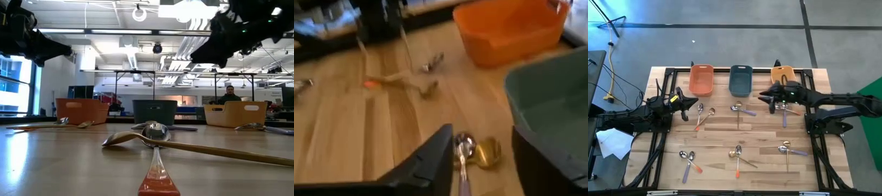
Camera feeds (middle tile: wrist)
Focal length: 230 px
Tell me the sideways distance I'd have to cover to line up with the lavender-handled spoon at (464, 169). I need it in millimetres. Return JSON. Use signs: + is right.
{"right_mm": -15}
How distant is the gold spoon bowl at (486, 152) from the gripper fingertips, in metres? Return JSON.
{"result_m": 0.198}
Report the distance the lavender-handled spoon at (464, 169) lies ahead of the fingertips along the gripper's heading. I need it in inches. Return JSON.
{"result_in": 6.0}
